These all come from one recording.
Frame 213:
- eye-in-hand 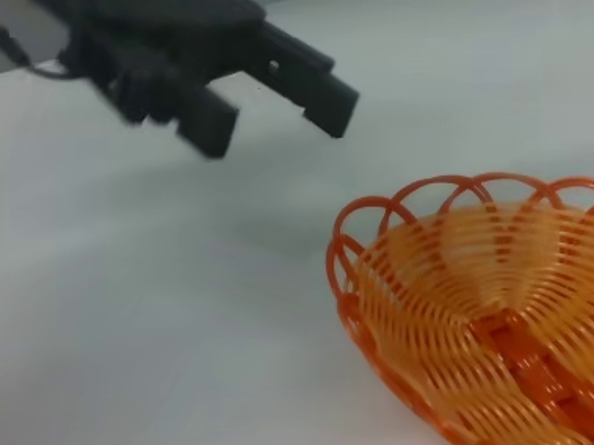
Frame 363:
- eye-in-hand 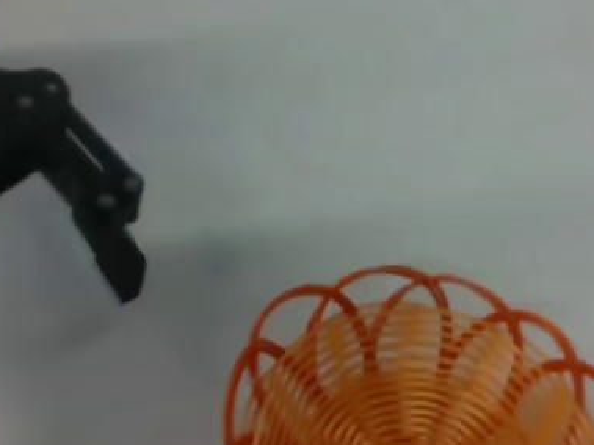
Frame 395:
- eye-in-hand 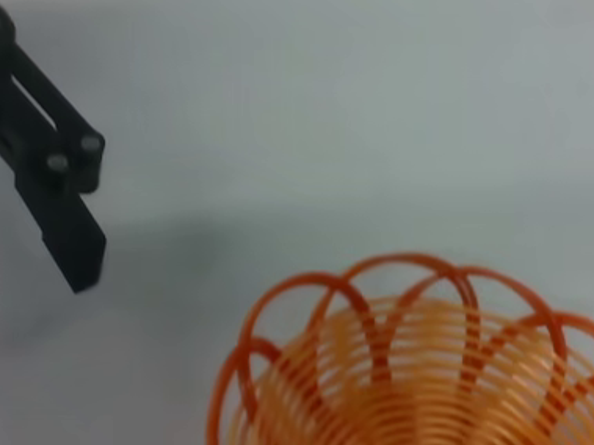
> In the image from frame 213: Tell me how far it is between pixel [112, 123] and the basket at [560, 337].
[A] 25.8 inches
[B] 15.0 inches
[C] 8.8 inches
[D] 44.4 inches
B
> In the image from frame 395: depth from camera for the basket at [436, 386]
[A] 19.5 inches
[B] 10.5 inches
B
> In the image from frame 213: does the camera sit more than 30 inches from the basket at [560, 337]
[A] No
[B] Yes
A
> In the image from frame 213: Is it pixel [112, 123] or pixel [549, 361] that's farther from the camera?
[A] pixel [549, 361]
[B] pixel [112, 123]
B
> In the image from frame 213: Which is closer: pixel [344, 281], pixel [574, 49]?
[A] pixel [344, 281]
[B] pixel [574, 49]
A
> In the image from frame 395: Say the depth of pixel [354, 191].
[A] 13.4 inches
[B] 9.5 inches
A
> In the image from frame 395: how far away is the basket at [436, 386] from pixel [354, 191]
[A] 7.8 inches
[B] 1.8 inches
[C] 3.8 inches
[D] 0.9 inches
C
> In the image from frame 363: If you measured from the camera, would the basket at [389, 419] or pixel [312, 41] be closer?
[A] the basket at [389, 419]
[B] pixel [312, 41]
A
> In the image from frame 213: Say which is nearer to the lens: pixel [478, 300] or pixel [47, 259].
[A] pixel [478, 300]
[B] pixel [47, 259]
A
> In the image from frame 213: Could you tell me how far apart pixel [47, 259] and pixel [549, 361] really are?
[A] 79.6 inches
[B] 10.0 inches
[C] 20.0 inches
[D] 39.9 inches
B
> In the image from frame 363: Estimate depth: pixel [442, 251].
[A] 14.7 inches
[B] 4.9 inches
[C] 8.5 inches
A
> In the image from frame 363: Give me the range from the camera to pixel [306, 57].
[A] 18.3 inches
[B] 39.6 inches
A
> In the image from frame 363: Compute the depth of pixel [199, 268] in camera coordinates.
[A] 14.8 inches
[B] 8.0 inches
A
